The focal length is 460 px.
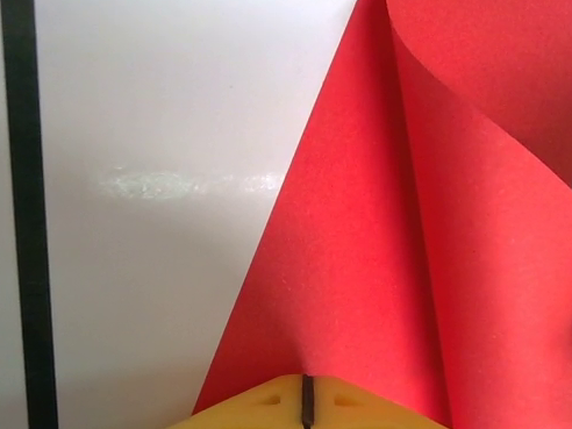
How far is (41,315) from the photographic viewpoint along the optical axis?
68mm

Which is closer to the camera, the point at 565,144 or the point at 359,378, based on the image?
the point at 359,378

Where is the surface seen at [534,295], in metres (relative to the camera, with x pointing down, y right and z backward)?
(0.016, 0.049, -0.087)

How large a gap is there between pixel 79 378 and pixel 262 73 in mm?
59

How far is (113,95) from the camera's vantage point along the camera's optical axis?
7.0 cm

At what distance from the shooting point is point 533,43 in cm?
12.3

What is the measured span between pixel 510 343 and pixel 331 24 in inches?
2.85

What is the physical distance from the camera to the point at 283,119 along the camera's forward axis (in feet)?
0.281

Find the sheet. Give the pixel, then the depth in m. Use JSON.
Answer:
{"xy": [443, 217], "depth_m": 0.091}

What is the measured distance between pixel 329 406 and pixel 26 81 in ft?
0.220

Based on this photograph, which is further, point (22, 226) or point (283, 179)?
point (283, 179)

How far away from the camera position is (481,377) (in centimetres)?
9.4

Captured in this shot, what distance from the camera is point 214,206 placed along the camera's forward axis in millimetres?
80

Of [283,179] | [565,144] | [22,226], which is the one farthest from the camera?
[565,144]

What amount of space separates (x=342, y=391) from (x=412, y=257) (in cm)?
3.7

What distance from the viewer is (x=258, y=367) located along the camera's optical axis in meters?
0.088

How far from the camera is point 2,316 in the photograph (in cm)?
6.5

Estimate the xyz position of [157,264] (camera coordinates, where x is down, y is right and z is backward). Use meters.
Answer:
(0.008, -0.021, -0.076)
